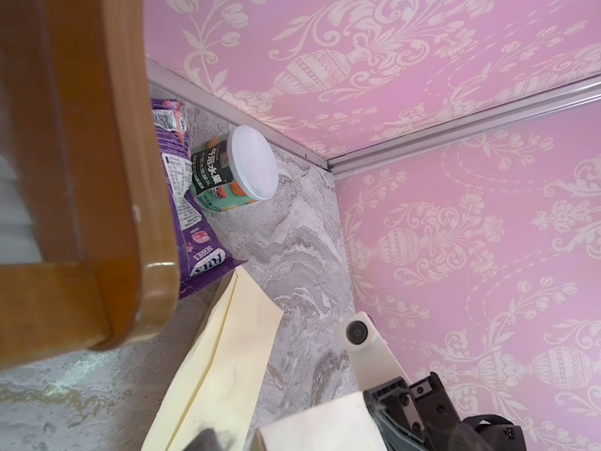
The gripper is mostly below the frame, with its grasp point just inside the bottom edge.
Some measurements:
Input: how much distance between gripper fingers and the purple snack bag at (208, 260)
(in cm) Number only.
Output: 21.9
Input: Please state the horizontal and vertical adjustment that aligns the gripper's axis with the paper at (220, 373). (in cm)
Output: 11.7 to the left, 14.0 down
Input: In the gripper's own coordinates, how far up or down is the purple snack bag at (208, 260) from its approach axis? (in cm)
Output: 3.0 down
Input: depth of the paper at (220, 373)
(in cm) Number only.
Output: 30.9
